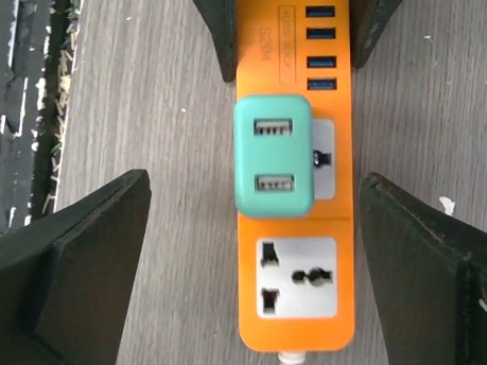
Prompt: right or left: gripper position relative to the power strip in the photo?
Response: left

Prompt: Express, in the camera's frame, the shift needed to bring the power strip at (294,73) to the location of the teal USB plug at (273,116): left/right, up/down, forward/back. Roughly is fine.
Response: 0 inches to the left, 1 inch down, 2 inches back

